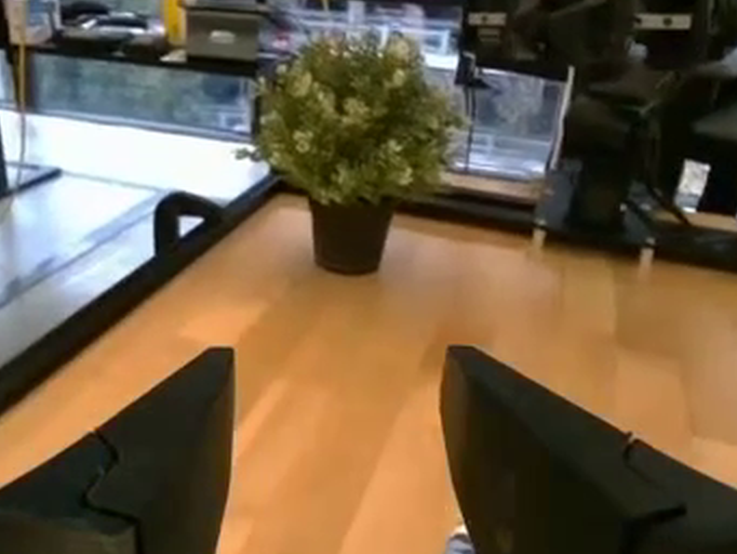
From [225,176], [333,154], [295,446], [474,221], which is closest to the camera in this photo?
[295,446]

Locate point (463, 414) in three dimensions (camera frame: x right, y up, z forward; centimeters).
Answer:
(1.2, -1.9, 9.8)

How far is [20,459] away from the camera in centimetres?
40.5

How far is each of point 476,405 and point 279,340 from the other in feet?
1.558

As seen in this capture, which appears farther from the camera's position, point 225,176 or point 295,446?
point 225,176

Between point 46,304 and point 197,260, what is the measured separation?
177.7cm

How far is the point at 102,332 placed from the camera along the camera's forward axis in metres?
0.538

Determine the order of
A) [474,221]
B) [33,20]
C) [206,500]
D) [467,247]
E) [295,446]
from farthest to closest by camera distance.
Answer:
[33,20] > [474,221] > [467,247] > [295,446] > [206,500]

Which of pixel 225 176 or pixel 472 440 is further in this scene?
pixel 225 176

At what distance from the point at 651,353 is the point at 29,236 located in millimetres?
2589

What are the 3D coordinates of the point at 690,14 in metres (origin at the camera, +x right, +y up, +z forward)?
(0.236, 0.195, 0.544)

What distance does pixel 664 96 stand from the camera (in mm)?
732

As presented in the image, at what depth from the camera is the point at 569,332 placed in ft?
2.027

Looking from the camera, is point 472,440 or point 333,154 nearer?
point 472,440

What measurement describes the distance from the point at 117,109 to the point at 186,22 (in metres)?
1.777

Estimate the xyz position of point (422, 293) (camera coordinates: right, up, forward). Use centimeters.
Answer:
(4.7, -1.4, 65.3)

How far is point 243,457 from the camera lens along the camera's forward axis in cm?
43.2

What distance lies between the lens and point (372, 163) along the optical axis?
0.588 metres

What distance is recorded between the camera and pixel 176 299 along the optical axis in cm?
59.9

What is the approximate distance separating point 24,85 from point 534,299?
335.0 cm

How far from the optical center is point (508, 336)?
1.968 feet

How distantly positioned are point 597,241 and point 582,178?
0.224 feet

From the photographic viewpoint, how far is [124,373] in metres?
0.496
